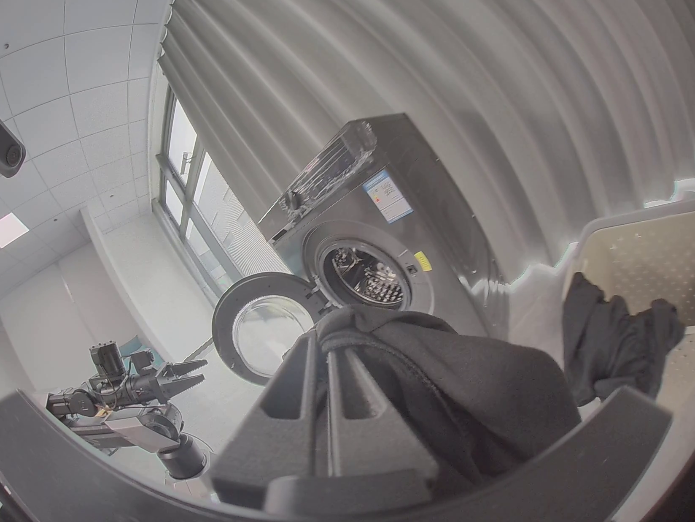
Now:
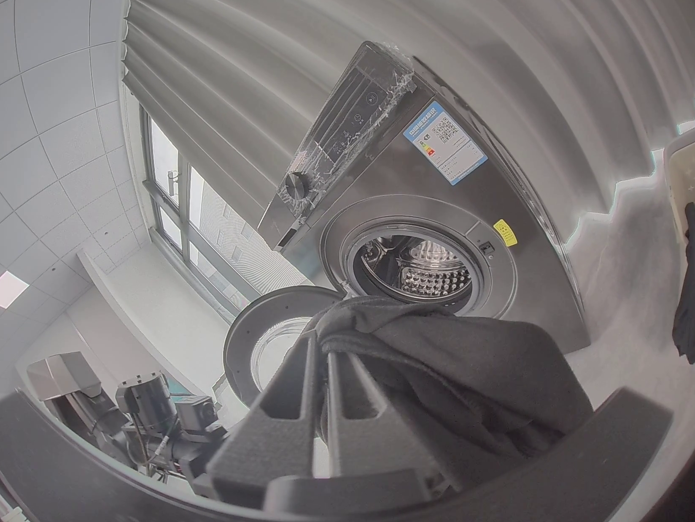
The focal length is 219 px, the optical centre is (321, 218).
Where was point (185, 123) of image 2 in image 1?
[209, 116]
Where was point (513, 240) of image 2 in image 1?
[429, 267]
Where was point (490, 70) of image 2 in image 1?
[467, 131]
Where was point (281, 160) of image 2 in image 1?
[286, 168]
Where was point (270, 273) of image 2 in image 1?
[256, 259]
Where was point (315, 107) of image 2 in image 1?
[321, 133]
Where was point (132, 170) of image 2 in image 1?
[148, 143]
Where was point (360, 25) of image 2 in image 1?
[369, 75]
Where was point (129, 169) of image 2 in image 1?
[145, 140]
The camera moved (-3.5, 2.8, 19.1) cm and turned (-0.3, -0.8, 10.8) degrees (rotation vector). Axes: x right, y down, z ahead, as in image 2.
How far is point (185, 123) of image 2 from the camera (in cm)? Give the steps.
Match in image 1: (209, 116)
Lens distortion: too large to triangulate
Depth ≈ 117.8 cm
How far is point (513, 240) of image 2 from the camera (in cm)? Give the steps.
Match in image 1: (429, 267)
Lens distortion: too large to triangulate
Depth ≈ 28.3 cm
